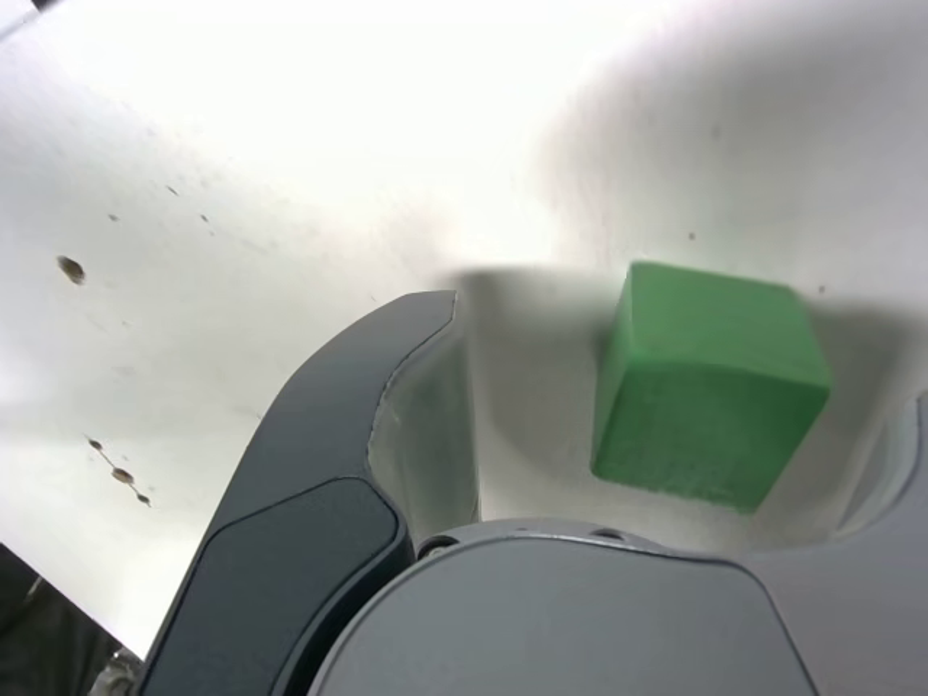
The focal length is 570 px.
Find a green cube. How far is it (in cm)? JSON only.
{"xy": [709, 380], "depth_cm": 11.2}
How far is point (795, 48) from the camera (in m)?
0.11
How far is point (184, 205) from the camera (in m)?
0.17
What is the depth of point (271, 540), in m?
0.07
